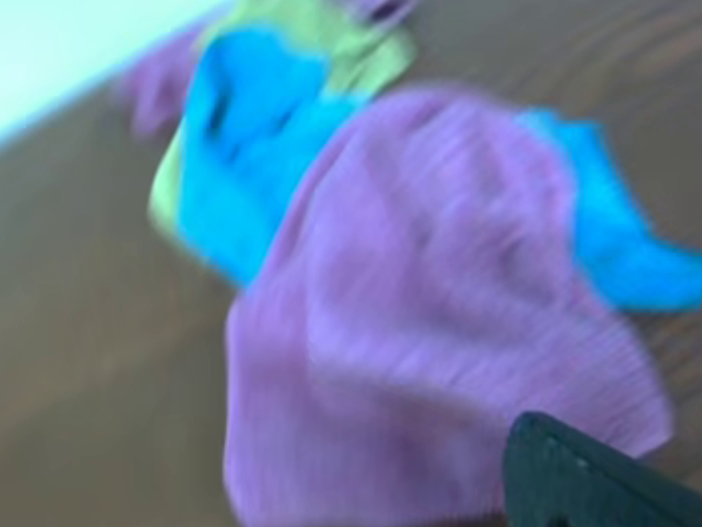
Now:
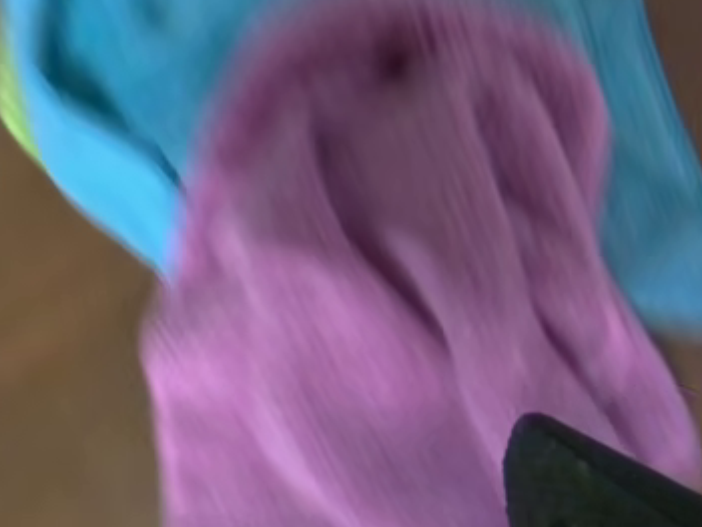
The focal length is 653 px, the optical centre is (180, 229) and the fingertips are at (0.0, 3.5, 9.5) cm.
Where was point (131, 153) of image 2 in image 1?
[249, 195]
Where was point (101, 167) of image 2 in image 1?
[226, 206]
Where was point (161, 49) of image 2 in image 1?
[282, 143]
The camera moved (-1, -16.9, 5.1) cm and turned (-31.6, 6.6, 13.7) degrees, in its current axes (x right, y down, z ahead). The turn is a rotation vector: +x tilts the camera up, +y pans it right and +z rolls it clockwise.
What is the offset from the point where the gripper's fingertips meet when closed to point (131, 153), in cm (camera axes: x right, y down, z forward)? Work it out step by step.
In image 1: (249, 195)
Lens distortion: small
Corrected for the turn = (249, 195) rotated by (31.6, -6.6, -13.7) degrees = (116, -227)
Shift in y = -227 - 153 = -380 px
Pixels from centre = -227 - 229 = -456 px
Depth = (focal length * move down - pixels from centre * move ahead) / shift = (653 * (-16.9) - (-456) * 5.1) / (-380) = (-11035.7 - (-2325.6)) / (-380) = -8710.1 / (-380) = 22.9 cm
Right of the camera = (x - centre x) * depth / focal length = (131 - 180) * 22.9 / 653 = -1.7 cm
Down from the camera = (y - centre y) * depth / focal length = (153 - 229) * 22.9 / 653 = -2.7 cm
Offset = (right, down, depth) - fingertips = (-1.7, -2.7, 22.9) - (0.0, 3.5, 9.5) = (-1.7, -6.2, 13.4) cm
Would closing now pinch that exact spot? no
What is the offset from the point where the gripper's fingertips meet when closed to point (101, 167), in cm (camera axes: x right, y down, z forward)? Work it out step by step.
In image 1: (226, 206)
Lens distortion: small
Corrected for the turn = (226, 206) rotated by (31.6, -6.6, -13.7) degrees = (93, -205)
Shift in y = -205 - 167 = -372 px
Pixels from centre = -205 - 229 = -434 px
Depth = (focal length * move down - pixels from centre * move ahead) / shift = (653 * (-16.9) - (-434) * 5.1) / (-372) = (-11035.7 - (-2213.4)) / (-372) = -8822.3 / (-372) = 23.7 cm
Right of the camera = (x - centre x) * depth / focal length = (101 - 180) * 23.7 / 653 = -2.9 cm
Down from the camera = (y - centre y) * depth / focal length = (167 - 229) * 23.7 / 653 = -2.3 cm
Offset = (right, down, depth) - fingertips = (-2.9, -2.3, 23.7) - (0.0, 3.5, 9.5) = (-2.9, -5.8, 14.2) cm
Would closing now pinch that exact spot? no
